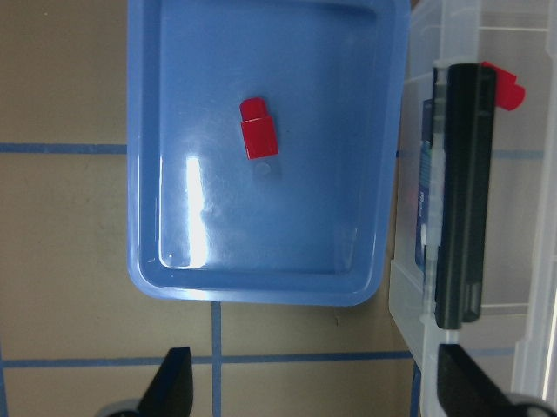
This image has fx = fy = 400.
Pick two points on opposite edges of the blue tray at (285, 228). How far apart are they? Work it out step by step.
Real size ≈ 24.0 cm
Edge pixels: (128, 152), (394, 152)
Size in the image = 394 - 128 = 266 px
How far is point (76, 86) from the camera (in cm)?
36.9
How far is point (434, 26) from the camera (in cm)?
32.1
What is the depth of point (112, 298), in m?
0.407
